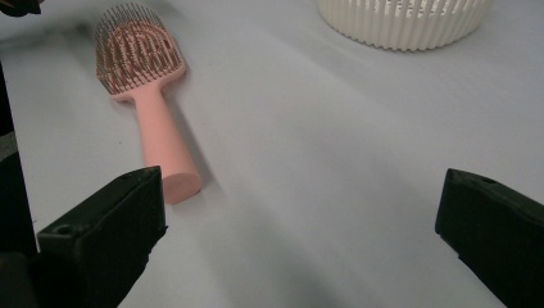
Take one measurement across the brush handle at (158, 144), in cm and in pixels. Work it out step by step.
Physical size ≈ 2.4 cm
Endpoints: (143, 151), (180, 135)
Apparent size = √((180 - 143)² + (151 - 135)²) = 40 px
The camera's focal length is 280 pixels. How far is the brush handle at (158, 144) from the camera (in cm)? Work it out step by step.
Depth = focal length · physical size / apparent size = 280 · 2.4 / 40 = 16.8 cm
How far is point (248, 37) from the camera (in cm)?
27.7
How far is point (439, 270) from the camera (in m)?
0.133
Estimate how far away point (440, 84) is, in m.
0.203
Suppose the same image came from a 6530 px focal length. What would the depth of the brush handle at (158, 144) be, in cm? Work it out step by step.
Depth = focal length · physical size / apparent size = 6530 · 2.4 / 40 = 391.8 cm
